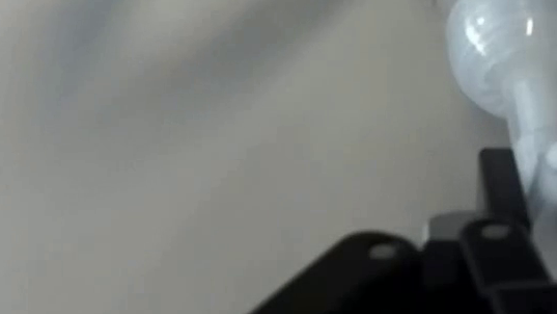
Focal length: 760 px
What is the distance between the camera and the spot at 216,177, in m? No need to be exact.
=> around 0.26 m
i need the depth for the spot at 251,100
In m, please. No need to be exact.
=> around 0.28 m
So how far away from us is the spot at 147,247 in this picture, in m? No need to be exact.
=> around 0.24 m
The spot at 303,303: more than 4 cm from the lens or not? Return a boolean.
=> true
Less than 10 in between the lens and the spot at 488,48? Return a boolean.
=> true
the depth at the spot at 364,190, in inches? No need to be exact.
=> around 10 in
